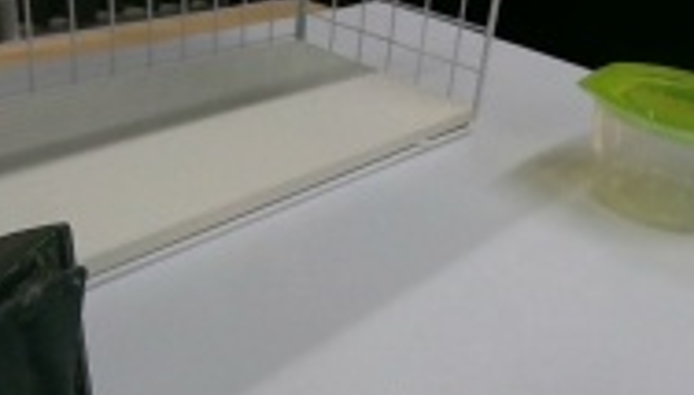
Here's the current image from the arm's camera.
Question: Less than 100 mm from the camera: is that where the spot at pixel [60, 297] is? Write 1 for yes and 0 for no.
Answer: 1

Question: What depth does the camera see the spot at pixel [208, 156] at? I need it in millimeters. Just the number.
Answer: 402

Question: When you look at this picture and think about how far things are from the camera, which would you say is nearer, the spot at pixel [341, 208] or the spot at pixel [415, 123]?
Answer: spot at pixel [341, 208]

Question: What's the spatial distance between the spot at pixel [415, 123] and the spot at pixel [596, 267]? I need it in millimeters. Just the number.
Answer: 148

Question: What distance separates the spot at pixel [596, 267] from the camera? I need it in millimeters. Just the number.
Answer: 374

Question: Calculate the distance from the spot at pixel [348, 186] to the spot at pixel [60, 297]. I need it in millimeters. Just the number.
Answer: 337

